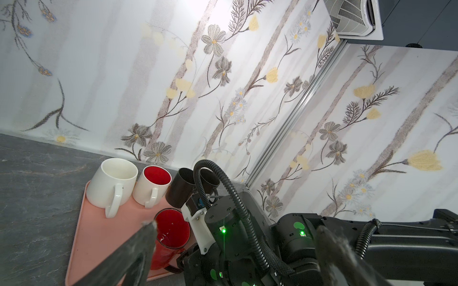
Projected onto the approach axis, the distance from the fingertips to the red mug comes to 0.19 m.
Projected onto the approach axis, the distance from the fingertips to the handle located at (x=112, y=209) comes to 0.19 m.
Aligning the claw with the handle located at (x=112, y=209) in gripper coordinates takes 0.27 m to the left and 0.19 m down.
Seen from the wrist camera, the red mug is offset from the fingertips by 0.14 m to the left.
